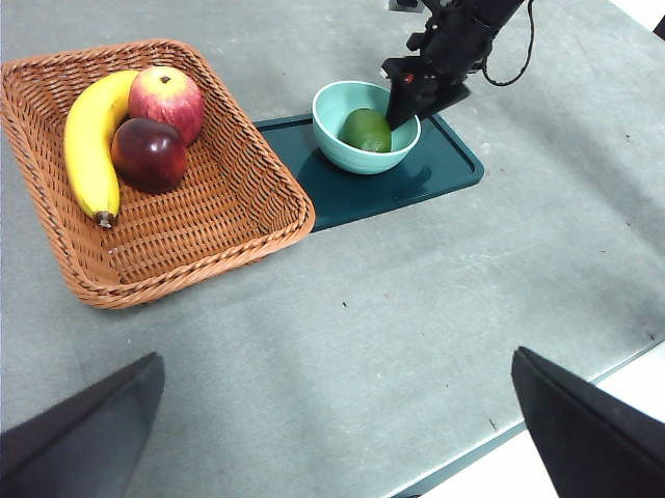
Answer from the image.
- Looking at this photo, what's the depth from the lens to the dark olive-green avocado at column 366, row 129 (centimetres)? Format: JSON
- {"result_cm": 50.8}
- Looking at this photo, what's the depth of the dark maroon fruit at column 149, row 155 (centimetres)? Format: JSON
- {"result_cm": 40.6}
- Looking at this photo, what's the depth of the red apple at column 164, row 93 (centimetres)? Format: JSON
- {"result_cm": 43.0}
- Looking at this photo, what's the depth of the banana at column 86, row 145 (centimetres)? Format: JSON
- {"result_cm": 40.7}
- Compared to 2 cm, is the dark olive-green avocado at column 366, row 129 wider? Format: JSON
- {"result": true}
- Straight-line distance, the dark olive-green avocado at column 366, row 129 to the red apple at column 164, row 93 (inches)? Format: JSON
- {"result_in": 8.0}
